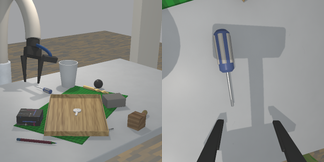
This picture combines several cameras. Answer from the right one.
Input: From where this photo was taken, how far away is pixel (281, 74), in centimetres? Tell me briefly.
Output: Seen from the camera, pixel (281, 74) lies at a depth of 15.7 cm.
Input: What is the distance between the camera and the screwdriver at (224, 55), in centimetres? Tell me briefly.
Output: Measured from the camera, the screwdriver at (224, 55) is 10.4 cm away.
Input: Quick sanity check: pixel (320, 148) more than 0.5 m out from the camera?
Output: No.
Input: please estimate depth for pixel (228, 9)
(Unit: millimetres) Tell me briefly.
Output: The camera sees pixel (228, 9) at a depth of 119 mm.
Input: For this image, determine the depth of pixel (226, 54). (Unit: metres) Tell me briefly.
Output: Relative to the camera, pixel (226, 54) sits at a depth of 0.105 m.
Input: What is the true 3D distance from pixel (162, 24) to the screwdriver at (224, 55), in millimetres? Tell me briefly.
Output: Pixel (162, 24) and the screwdriver at (224, 55) sit about 69 mm from each other.
